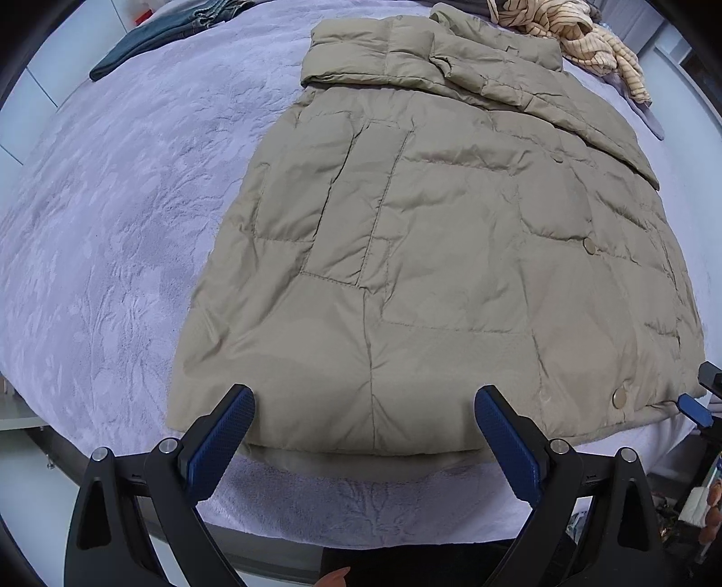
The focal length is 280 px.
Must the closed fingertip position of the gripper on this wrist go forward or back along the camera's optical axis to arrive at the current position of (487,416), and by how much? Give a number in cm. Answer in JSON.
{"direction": "back", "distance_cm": 3.2}

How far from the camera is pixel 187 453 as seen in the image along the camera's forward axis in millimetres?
62

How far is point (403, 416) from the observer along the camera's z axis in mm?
134

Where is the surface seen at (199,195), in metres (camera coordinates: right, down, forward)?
(-0.143, -0.098, 0.198)

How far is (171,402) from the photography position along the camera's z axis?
132 mm

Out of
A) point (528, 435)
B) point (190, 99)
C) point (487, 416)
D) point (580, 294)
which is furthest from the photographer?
point (190, 99)

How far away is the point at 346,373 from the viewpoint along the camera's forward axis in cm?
14.2

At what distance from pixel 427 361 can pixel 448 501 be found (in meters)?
0.10

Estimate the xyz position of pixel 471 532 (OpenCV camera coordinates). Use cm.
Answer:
(7.6, 15.7, 13.7)

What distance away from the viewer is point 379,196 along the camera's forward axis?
18.3 centimetres

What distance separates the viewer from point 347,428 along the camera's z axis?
13.2 cm

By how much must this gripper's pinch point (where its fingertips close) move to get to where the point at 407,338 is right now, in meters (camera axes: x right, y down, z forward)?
(0.025, -0.018, 0.025)

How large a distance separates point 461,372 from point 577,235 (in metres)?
0.16

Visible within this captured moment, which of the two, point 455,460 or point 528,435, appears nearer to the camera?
point 528,435

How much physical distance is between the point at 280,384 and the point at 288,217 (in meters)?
0.11

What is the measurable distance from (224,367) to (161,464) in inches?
3.55

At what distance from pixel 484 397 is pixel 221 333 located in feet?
0.47

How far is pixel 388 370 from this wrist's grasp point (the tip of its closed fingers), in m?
0.02

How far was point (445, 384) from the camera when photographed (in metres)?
0.14

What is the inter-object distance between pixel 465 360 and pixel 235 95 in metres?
0.34

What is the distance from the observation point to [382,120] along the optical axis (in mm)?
202

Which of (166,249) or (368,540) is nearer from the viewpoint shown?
(368,540)

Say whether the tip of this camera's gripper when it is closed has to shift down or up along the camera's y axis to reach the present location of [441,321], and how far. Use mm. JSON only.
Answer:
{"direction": "up", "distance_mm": 27}

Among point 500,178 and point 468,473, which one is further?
point 500,178

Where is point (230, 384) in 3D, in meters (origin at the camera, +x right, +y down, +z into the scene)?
(-0.071, 0.041, 0.135)

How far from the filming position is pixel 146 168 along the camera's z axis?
0.654ft

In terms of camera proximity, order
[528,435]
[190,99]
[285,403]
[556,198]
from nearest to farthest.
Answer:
1. [528,435]
2. [285,403]
3. [556,198]
4. [190,99]
